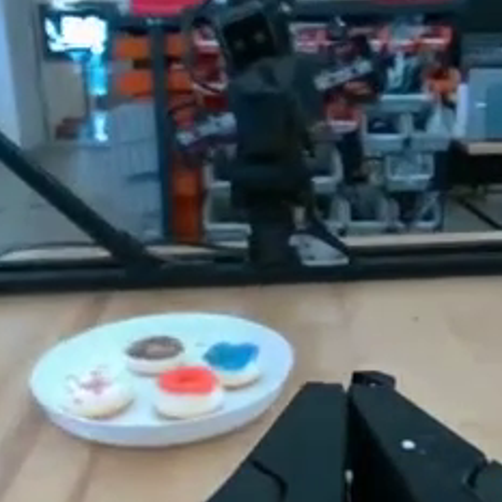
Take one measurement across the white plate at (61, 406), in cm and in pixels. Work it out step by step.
True span: about 17.9 cm
Edges: (34, 396), (293, 363)
Span in pixels = sqrt((293 - 34)^2 + (396 - 363)^2) = 261 px
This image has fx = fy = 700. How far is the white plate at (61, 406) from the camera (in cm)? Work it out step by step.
Distance = focal length * true span / span in pixels = 700 * 17.9 / 261 = 48.0 cm
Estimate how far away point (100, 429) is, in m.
0.43
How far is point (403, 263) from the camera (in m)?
0.72
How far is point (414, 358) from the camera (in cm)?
54.0
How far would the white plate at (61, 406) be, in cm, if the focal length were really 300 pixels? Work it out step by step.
Distance = focal length * true span / span in pixels = 300 * 17.9 / 261 = 20.6 cm
